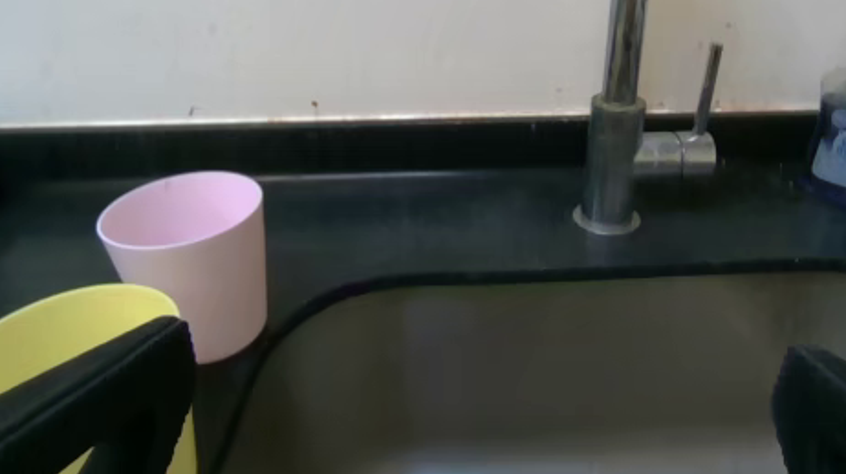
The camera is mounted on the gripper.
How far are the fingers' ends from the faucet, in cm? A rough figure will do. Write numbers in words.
Thirty-four centimetres.
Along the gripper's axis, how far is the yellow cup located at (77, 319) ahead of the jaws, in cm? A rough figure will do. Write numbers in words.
Eleven centimetres.
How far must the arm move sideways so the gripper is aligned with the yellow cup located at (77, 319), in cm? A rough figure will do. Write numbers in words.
Left by seventeen centimetres.
